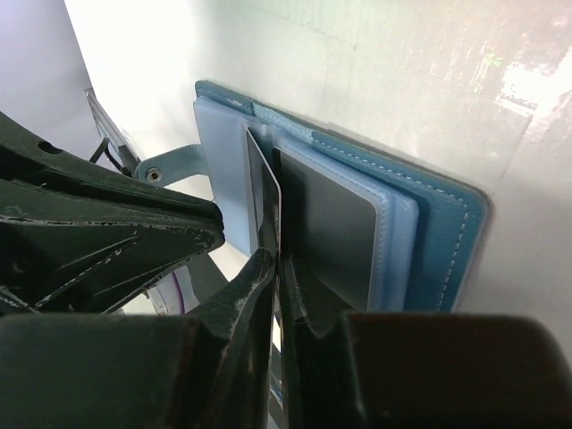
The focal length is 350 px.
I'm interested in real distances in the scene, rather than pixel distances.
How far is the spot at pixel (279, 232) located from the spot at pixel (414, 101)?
~8.0 centimeters
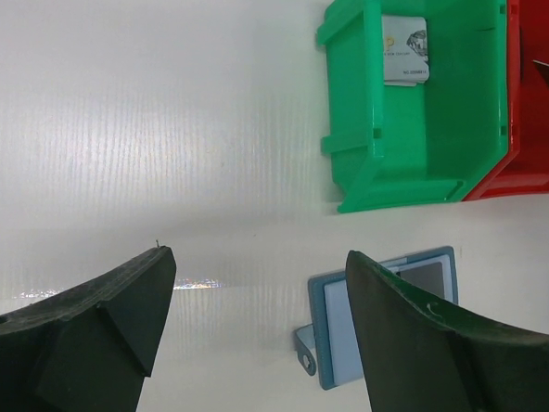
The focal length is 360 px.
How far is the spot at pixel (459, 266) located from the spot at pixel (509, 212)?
~8.5 centimeters
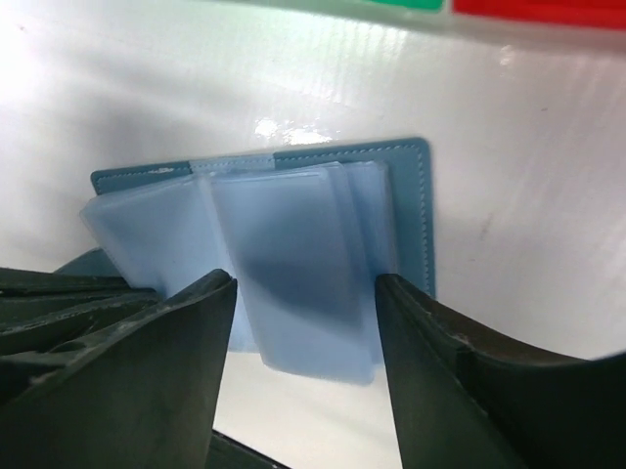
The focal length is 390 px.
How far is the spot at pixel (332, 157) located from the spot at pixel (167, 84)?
~7.5 centimeters
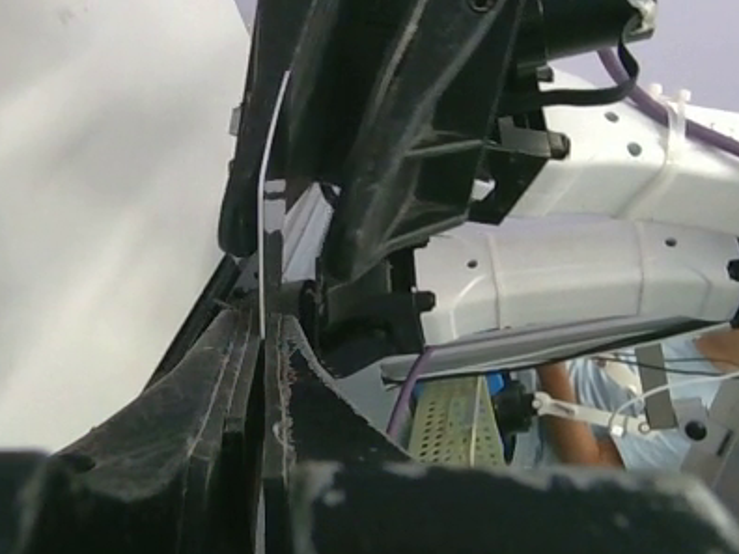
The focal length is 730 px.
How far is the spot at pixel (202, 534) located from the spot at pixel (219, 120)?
~56.2 centimeters
